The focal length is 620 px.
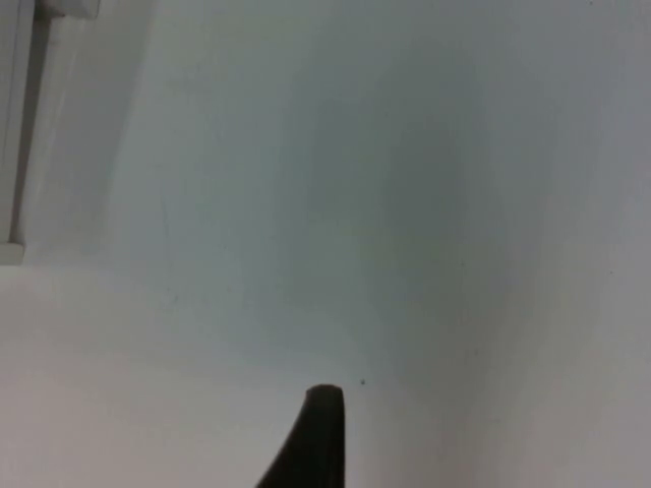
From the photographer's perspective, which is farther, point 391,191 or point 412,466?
point 391,191

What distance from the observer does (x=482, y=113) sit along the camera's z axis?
35.8 centimetres

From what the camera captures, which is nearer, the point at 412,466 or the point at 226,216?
the point at 412,466

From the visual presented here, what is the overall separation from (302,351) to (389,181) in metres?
0.11

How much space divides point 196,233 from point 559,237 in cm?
20.2

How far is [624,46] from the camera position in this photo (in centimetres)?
36.4

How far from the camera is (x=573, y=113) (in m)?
0.36

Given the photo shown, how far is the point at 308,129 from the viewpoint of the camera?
14.08 inches

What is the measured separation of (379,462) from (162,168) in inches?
7.94

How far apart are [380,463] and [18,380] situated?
0.648 feet

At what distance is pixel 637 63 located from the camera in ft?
1.19

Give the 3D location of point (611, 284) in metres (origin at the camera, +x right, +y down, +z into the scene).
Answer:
(0.156, 0.012, 0.340)

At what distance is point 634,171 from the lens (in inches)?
13.83

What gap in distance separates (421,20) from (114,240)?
0.22 meters

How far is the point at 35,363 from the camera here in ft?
1.10

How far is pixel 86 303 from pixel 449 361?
0.20 metres

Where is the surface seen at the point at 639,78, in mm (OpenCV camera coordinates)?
(181, -106, 361)

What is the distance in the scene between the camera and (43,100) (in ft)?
1.19

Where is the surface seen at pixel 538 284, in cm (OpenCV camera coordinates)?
(11.7, 1.2, 34.1)

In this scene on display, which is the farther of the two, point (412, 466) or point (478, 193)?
point (478, 193)

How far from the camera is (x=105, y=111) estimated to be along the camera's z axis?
14.21 inches
